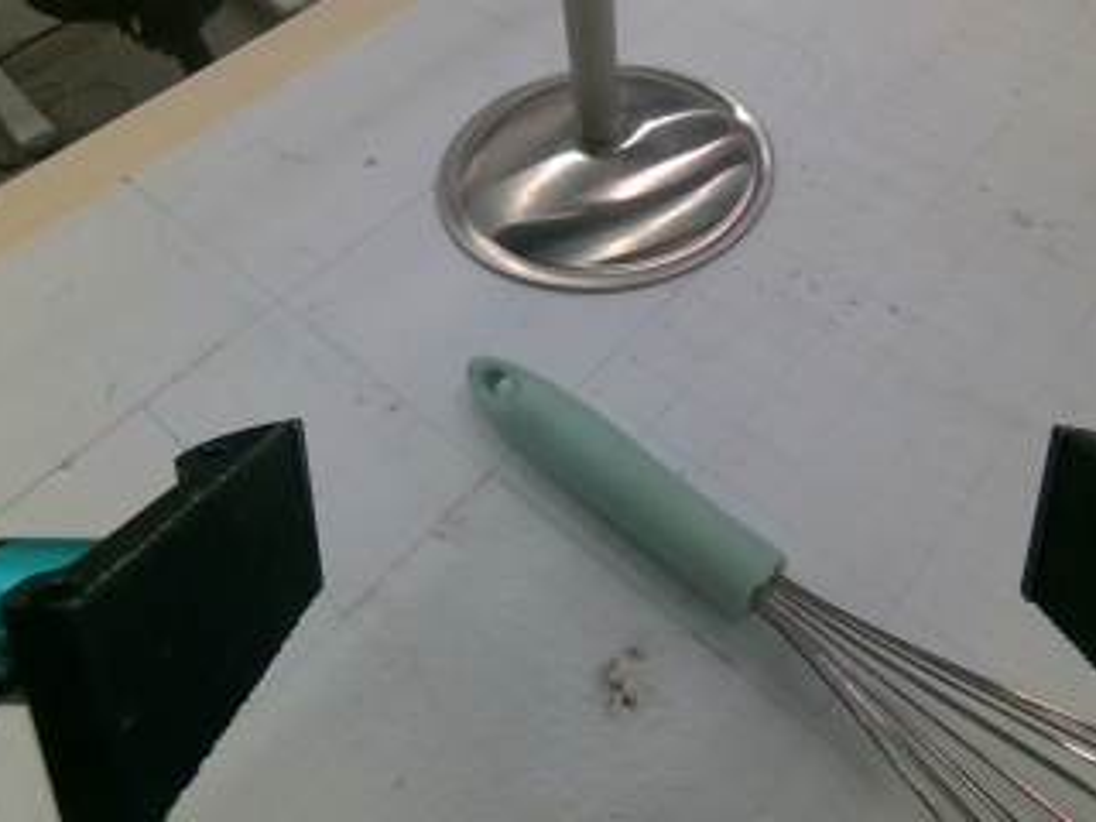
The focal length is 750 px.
the mint-green handle @ (563, 436) grasp width ... 0.022 metres
